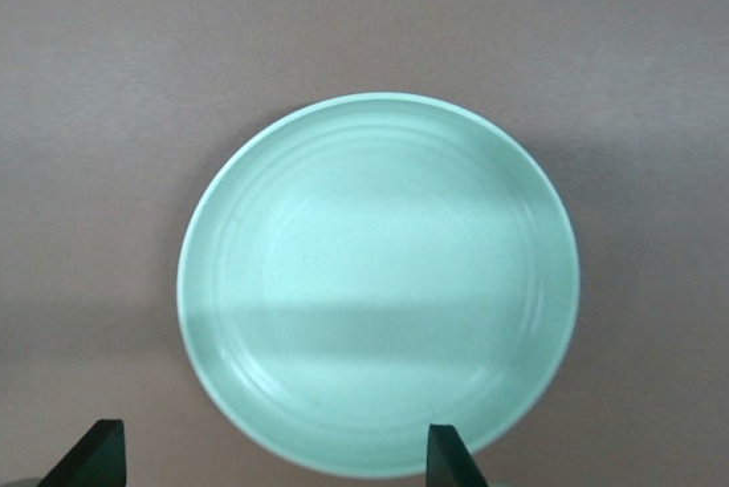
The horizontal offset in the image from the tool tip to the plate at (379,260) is 2 inches right.
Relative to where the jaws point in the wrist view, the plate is 2 inches up.
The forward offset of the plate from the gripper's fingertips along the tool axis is 5 inches.
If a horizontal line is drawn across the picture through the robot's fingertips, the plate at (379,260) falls above it.
